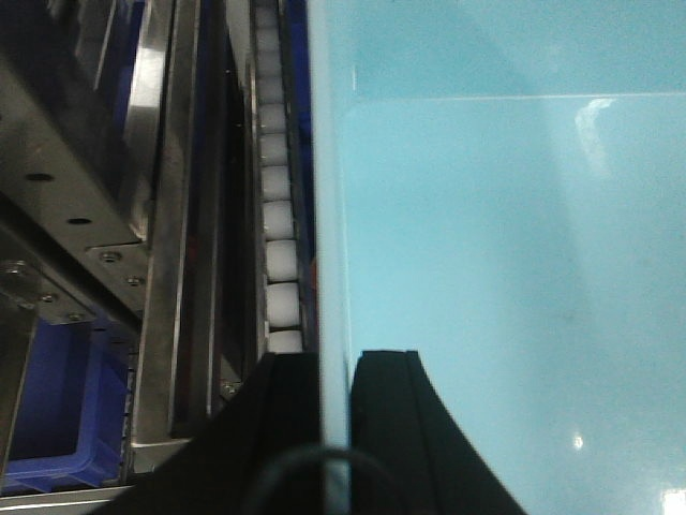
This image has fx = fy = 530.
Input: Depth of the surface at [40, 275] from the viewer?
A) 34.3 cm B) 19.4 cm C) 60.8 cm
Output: A) 34.3 cm
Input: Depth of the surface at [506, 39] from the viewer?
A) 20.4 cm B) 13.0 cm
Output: A) 20.4 cm
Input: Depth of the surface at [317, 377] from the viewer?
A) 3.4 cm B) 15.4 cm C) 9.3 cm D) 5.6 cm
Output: C) 9.3 cm
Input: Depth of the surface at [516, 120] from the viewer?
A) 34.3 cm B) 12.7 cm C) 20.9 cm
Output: C) 20.9 cm
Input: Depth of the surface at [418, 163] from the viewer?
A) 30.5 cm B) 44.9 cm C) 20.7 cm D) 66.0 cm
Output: C) 20.7 cm
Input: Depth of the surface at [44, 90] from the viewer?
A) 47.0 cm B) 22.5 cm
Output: B) 22.5 cm
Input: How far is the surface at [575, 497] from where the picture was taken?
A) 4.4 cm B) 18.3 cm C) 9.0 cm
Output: B) 18.3 cm
